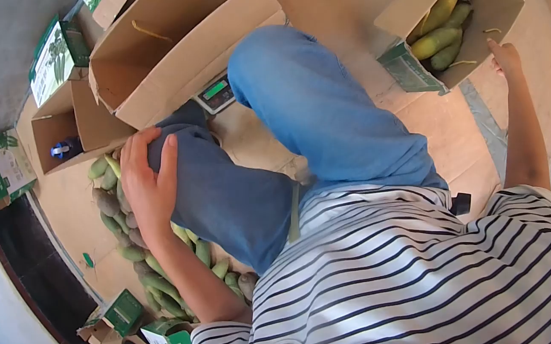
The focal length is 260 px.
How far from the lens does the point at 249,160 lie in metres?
0.796

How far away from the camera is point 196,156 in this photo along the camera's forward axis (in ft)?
1.099

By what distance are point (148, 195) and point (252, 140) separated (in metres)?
0.510

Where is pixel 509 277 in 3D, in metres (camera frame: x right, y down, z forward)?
(0.166, 0.090, 0.125)

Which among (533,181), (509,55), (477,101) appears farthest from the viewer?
(477,101)

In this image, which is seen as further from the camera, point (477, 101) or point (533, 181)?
point (477, 101)

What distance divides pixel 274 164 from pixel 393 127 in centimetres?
44.5

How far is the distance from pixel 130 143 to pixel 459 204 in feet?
1.585

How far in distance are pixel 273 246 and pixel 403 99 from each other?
54.4 cm

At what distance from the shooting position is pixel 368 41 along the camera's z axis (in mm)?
639

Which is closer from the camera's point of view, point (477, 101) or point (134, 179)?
point (134, 179)

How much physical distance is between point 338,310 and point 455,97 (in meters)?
0.736

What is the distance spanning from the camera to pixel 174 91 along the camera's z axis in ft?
1.386

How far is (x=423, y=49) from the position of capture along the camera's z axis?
1.572 feet

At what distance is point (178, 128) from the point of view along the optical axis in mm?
347

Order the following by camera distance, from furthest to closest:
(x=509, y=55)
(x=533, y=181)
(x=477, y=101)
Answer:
(x=477, y=101) > (x=509, y=55) > (x=533, y=181)

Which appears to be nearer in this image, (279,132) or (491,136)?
(279,132)

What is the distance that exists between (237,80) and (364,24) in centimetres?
51.9

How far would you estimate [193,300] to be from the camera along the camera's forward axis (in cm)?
33.1

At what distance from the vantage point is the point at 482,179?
0.664 metres

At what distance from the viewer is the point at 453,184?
2.228ft

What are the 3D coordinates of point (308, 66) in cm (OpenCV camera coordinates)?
(3.7, -12.4, 28.8)

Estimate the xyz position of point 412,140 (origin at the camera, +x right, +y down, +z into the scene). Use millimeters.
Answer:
(215, -46, 370)
